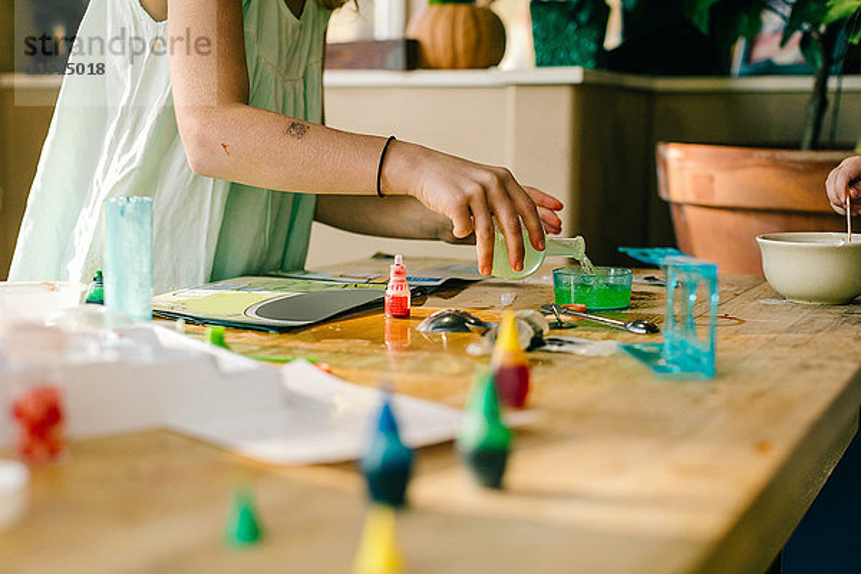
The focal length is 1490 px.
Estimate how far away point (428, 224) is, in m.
1.965
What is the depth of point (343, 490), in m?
1.017
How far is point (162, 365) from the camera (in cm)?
112.7
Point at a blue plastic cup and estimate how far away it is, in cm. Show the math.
Position in the image: (128, 256)
Opposite edges: (126, 197), (132, 317)
Size in pixels = sqrt((132 - 126)^2 + (317 - 197)^2) = 120 px
Physical size ≈ 11.5 cm
Depth = focal length * physical size / size in pixels = 1490 * 11.5 / 120 = 142.8 cm
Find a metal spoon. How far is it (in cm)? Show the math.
Position in the image: (606, 320)
Opposite edges: (541, 306), (659, 332)
Size in pixels = sqrt((659 - 541)^2 + (332 - 306)^2) = 121 px
Physical size ≈ 12.1 cm
Depth = focal length * physical size / size in pixels = 1490 * 12.1 / 121 = 149.0 cm
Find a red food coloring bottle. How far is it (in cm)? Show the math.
Position in the image: (39, 424)
Opposite edges: (39, 386), (40, 461)
Size in pixels = sqrt((40 - 39)^2 + (461 - 386)^2) = 75 px
Physical size ≈ 5.3 cm
Depth = focal length * physical size / size in pixels = 1490 * 5.3 / 75 = 105.3 cm
